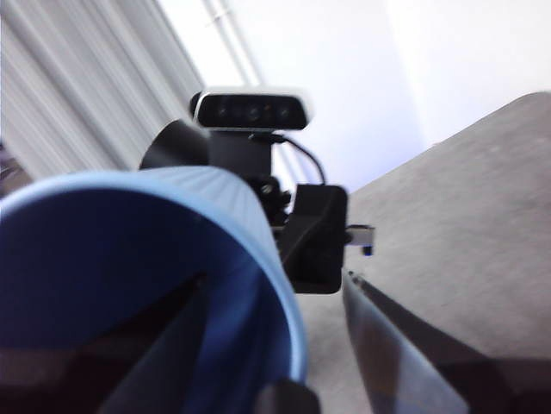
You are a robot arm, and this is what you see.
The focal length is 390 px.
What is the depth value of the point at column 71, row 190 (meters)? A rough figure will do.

The z-distance from the camera to the point at column 71, row 190 is 0.09 meters.

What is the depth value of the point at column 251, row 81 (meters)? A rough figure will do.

The z-distance from the camera to the point at column 251, row 81 is 1.37 meters.

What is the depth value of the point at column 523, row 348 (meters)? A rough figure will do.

The z-distance from the camera to the point at column 523, row 348 is 0.50 meters.

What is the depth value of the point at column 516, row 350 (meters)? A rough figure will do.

The z-distance from the camera to the point at column 516, row 350 is 0.51 meters.

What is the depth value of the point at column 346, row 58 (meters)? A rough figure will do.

The z-distance from the camera to the point at column 346, row 58 is 1.38 meters.

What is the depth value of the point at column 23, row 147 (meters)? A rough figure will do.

The z-distance from the camera to the point at column 23, row 147 is 1.35 meters.

